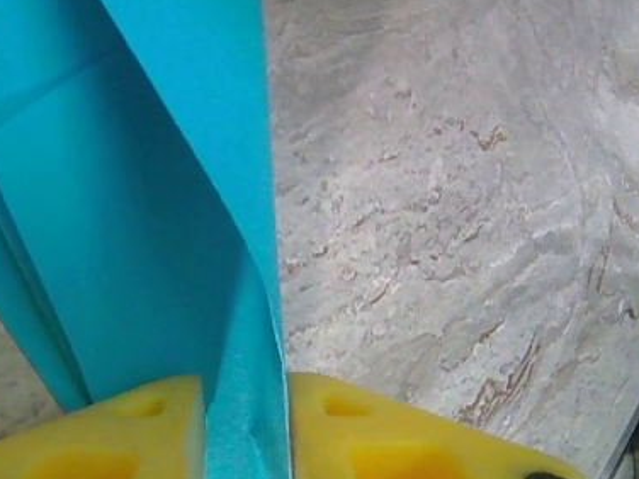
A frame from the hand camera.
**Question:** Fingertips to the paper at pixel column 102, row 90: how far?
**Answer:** 48 mm

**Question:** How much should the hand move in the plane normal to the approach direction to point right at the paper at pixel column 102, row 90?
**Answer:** left 16 mm / up 45 mm

